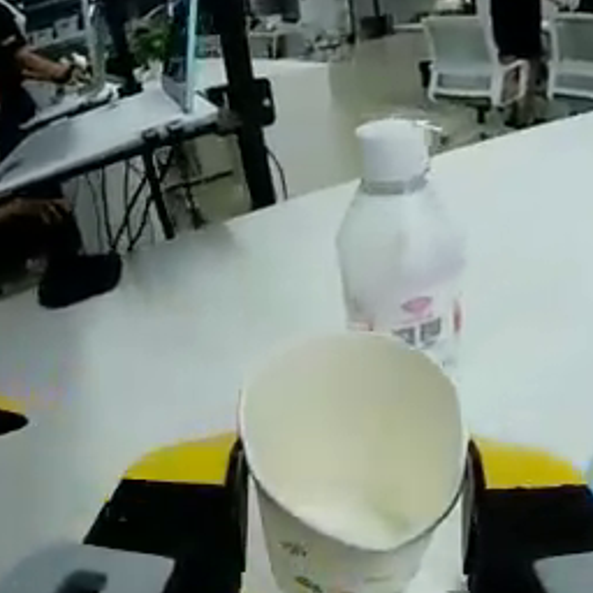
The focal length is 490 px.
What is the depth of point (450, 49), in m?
2.98
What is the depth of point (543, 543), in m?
0.06
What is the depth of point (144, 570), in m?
0.05
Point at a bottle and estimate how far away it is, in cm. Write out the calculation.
Pixel: (401, 249)
Edges: (337, 240), (462, 244)
Span in pixels = sqrt((462 - 337)**2 + (244 - 240)**2) = 125 px
Actual span ~ 5.6 cm
Depth = focal length * actual span / span in pixels = 490 * 5.6 / 125 = 22.0 cm
